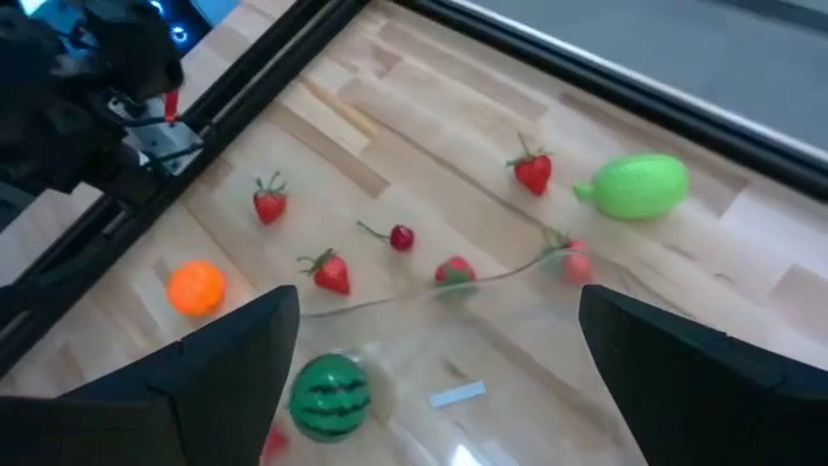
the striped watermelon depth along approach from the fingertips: 0.145 m
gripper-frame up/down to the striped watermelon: 0.154 m down
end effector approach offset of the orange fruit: 0.258 m
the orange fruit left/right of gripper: Left
